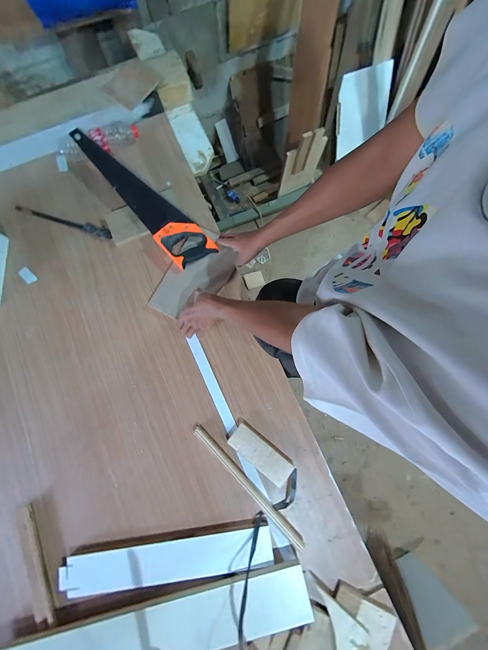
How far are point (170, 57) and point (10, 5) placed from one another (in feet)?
1.261

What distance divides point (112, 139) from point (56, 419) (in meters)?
0.790

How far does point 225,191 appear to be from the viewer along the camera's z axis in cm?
153.4

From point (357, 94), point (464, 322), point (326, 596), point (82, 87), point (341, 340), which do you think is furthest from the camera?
point (357, 94)

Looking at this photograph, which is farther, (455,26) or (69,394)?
(69,394)

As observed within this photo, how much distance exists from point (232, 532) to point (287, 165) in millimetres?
1500

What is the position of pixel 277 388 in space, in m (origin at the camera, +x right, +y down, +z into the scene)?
(0.086, 0.163, 0.637)

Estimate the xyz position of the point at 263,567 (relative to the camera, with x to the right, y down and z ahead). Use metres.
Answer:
(0.042, 0.535, 0.547)

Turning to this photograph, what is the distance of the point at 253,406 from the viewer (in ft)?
2.063

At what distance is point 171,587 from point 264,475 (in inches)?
11.82

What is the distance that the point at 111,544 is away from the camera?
1.870 feet

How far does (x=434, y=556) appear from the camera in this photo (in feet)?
3.941

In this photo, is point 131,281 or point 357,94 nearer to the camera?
point 131,281

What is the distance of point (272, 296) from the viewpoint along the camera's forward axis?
547 mm

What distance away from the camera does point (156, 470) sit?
60.4cm

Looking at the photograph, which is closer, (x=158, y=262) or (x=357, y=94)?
(x=158, y=262)

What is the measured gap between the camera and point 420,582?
1044 millimetres

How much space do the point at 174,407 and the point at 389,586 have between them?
3.961 ft

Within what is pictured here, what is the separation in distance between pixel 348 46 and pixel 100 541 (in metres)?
2.062

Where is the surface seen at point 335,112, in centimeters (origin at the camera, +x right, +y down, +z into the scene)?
(47.4, -110.4, 129.0)

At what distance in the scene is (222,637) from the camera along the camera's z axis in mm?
510

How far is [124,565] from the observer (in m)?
0.552

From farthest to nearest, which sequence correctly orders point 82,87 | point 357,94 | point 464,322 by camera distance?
1. point 357,94
2. point 82,87
3. point 464,322
